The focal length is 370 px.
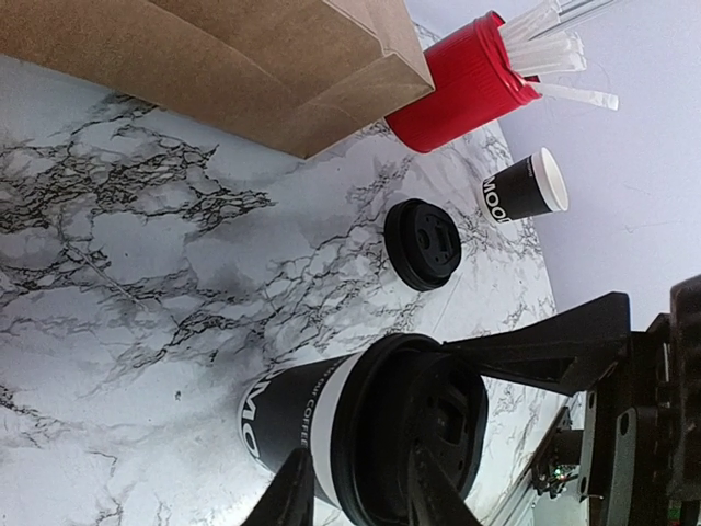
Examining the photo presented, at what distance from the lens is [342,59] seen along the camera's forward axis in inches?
6.78

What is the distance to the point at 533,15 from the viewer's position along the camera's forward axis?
0.231m

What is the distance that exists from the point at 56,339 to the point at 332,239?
205 millimetres

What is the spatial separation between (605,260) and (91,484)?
790 mm

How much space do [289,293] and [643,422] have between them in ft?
0.703

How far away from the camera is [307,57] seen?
6.72 inches

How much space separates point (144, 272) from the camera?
18.3 centimetres

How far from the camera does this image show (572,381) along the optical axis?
142mm

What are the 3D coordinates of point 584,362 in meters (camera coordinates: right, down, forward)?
(0.091, 0.037, 0.125)

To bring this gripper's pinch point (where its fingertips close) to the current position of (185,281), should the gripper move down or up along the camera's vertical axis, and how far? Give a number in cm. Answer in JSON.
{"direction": "up", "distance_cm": 4.7}

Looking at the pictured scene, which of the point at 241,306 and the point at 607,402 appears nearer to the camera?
the point at 607,402

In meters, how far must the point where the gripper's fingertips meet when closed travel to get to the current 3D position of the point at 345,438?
0.022

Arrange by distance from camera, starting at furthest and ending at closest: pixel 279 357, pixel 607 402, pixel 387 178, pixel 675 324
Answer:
pixel 387 178 → pixel 279 357 → pixel 607 402 → pixel 675 324

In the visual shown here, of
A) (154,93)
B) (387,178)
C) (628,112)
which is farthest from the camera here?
(628,112)

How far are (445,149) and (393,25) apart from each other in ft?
0.945

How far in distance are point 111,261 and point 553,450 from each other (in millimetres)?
628

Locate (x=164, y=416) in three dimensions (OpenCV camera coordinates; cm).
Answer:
(-10.5, 8.0, 17.2)

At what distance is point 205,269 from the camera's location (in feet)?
0.688

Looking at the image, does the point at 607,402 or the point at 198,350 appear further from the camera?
the point at 198,350

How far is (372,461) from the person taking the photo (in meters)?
0.114

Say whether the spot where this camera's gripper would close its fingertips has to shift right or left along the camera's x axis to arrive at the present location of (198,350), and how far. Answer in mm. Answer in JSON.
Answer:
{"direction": "left", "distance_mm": 92}

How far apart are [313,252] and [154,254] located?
0.382ft

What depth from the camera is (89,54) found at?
13.2 centimetres

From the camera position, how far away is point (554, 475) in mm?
487

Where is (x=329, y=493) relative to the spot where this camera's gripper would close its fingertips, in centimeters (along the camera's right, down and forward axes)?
(-1.1, 3.1, 2.9)

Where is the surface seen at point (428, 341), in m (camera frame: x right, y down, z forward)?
(0.029, 0.029, 0.147)

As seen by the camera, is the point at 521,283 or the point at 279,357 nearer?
the point at 279,357
